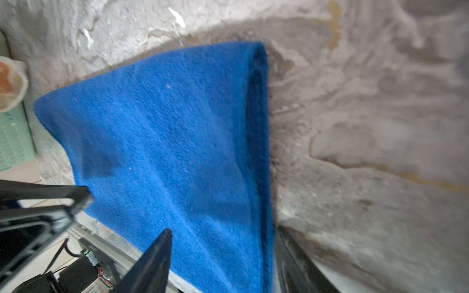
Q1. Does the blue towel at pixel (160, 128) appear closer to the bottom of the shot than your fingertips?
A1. No.

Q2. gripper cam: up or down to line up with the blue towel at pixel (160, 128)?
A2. Up.

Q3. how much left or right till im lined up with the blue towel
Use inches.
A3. 1.5 inches left.

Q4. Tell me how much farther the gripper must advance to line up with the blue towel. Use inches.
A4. 1.4 inches.

